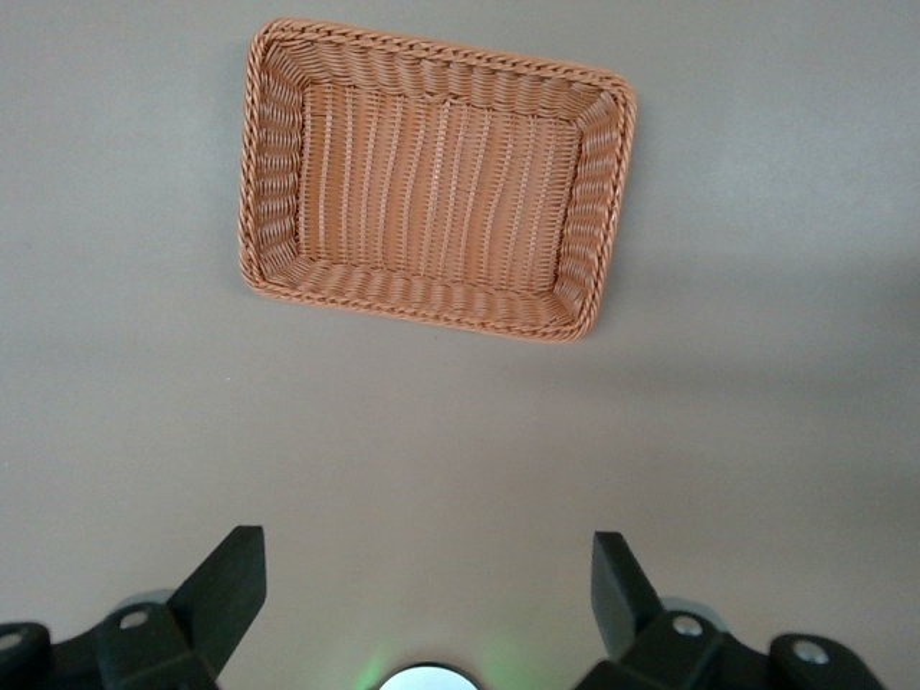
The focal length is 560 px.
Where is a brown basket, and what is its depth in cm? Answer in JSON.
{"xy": [433, 183], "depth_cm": 55.8}
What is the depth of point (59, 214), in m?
0.573
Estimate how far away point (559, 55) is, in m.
0.529
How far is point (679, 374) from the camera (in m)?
0.603
